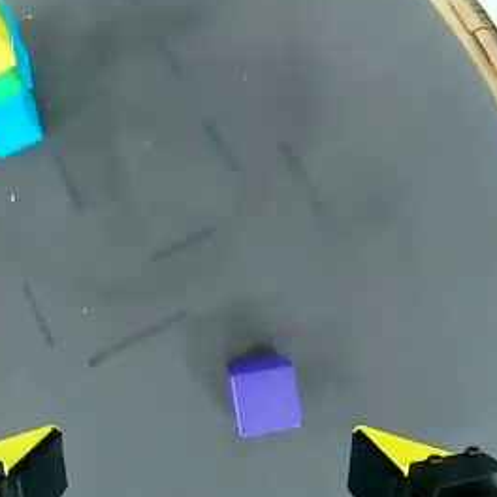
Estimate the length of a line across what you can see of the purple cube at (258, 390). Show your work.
True span ≈ 3.0 cm
Endpoints: (231, 396), (295, 384)
Span in the image = √((295 - 231)² + (396 - 384)²) = 65 px
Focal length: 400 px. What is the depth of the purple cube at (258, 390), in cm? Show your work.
Depth = focal length · true span / span in the image = 400 · 3.0 / 65 = 18.5 cm
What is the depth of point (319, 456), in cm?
20.9
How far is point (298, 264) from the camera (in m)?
0.209
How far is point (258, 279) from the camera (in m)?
0.207
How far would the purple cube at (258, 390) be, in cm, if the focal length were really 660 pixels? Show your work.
Depth = focal length · true span / span in the image = 660 · 3.0 / 65 = 30.5 cm
